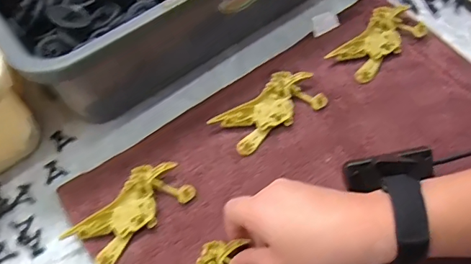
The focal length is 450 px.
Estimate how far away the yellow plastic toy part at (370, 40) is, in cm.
47.0
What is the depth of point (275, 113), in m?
0.425
